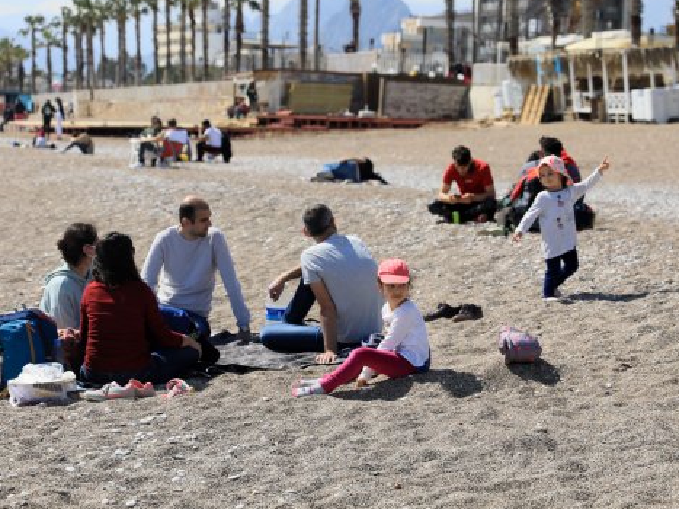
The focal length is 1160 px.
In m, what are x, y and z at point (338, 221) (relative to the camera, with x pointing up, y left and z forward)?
(0.43, 0.02, 15.25)

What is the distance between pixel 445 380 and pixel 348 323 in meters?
0.94

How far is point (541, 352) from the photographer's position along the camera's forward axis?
308 inches

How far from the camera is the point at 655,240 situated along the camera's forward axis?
12608 mm

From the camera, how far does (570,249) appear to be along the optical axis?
965 cm

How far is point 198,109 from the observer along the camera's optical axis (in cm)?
5307

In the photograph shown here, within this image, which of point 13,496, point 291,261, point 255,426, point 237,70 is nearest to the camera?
point 13,496

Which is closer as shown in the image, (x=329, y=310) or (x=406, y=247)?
(x=329, y=310)

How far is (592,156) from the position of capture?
28.0 meters

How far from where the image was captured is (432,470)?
5.69 metres

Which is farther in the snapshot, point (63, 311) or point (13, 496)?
point (63, 311)

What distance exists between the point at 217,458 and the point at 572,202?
15.5 ft

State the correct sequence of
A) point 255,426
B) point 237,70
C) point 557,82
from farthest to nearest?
point 237,70
point 557,82
point 255,426

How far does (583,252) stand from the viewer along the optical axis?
1199 centimetres

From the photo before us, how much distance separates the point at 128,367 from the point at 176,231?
143 cm

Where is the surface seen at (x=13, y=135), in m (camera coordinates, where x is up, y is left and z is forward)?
(5.33, 14.65, 52.03)

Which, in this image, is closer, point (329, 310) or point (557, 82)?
point (329, 310)

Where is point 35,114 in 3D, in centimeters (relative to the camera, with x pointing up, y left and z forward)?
(845, 1830, 6965)

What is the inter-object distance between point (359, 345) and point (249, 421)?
1521mm

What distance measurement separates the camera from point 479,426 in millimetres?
6383

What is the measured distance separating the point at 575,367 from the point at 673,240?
5437 mm

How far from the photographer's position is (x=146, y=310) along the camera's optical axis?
290 inches

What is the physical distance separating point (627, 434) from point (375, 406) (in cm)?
147
